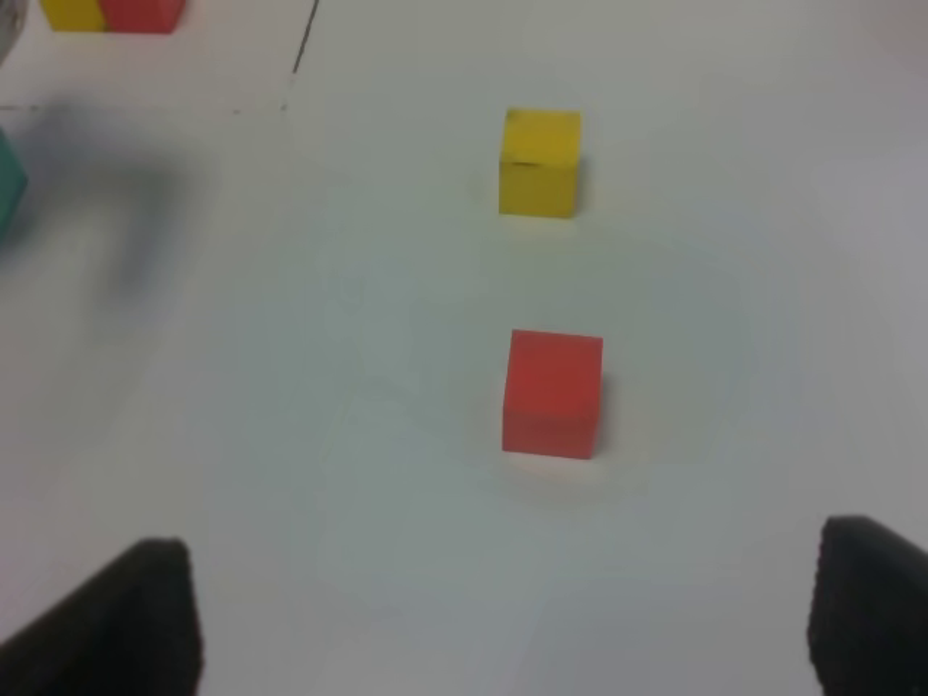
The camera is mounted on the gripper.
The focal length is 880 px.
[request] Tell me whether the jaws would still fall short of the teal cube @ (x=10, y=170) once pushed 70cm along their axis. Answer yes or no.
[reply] No
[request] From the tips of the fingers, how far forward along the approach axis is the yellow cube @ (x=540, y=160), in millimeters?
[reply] Around 352mm forward.
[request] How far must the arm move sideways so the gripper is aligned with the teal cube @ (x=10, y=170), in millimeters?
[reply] My estimate is 231mm to the left.
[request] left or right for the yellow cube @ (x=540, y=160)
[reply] I'm going with right.
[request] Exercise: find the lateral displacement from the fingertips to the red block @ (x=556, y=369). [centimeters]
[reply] 4.3cm to the right to line up with the red block @ (x=556, y=369).
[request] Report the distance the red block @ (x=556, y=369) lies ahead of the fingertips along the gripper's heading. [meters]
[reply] 0.244m from the fingertips.
